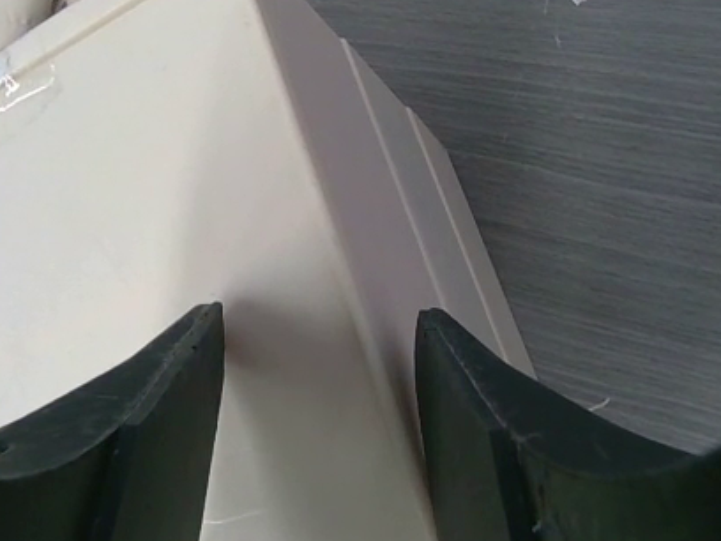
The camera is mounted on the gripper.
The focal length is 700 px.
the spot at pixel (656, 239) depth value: 13.6 inches
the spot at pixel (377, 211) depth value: 6.8 inches
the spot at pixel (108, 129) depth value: 6.4 inches
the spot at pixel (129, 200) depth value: 6.3 inches
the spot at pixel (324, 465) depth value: 5.5 inches
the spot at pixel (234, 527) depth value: 5.8 inches
